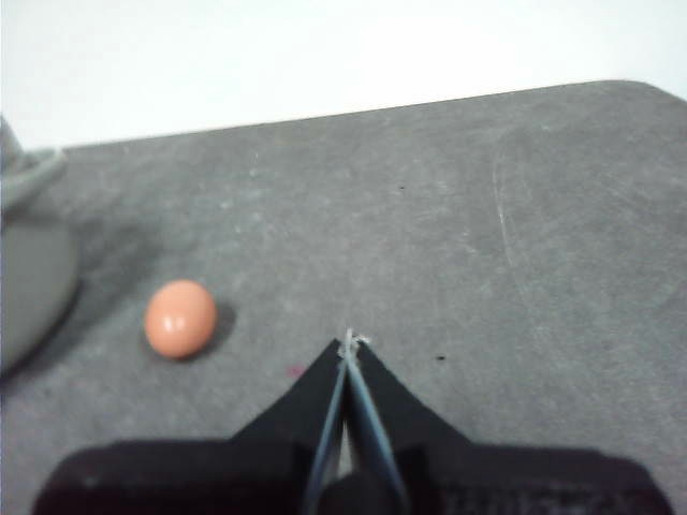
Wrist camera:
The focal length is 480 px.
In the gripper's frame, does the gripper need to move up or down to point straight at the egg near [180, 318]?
Down.

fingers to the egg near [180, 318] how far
20.2 cm.

